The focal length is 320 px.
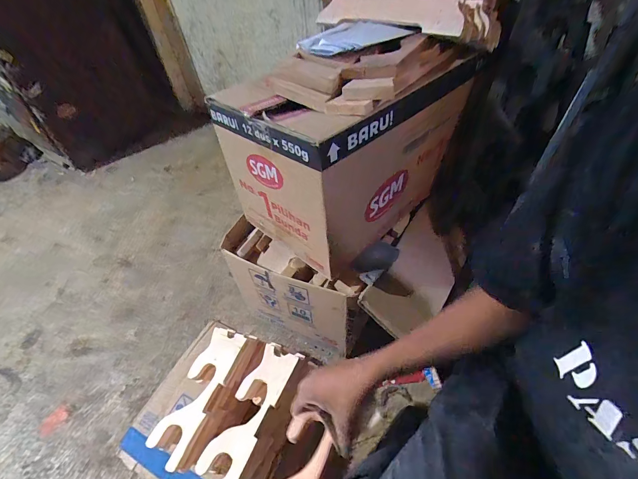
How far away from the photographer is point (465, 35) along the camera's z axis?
469 millimetres

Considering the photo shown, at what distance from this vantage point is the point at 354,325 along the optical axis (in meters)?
0.61

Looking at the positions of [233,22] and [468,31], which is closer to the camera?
[468,31]

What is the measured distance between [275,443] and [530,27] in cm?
77.9

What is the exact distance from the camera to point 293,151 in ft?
1.29

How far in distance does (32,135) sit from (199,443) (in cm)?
139.8

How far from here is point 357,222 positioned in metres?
0.59

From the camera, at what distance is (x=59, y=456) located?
0.66m

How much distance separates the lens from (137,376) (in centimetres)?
75.0

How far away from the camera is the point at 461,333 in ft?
1.30

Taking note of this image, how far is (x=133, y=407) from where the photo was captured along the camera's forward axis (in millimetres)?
712

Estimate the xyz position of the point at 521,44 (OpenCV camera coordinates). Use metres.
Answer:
(0.313, -0.301, 0.493)

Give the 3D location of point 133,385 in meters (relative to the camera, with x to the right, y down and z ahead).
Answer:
(-0.427, 0.338, 0.738)

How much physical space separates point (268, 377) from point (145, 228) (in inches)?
29.93

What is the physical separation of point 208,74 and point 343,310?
1181mm

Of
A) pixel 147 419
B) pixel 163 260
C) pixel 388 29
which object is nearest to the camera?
pixel 388 29

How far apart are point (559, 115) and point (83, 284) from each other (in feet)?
3.98

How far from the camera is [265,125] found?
40.7 cm

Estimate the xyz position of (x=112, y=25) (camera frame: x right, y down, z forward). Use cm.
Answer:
(-80.5, -83.5, 124.8)

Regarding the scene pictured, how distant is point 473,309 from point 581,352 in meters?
0.17

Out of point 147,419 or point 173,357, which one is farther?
point 173,357

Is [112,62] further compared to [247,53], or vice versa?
[112,62]

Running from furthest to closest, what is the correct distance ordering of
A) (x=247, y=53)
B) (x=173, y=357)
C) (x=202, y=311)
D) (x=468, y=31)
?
1. (x=247, y=53)
2. (x=202, y=311)
3. (x=173, y=357)
4. (x=468, y=31)
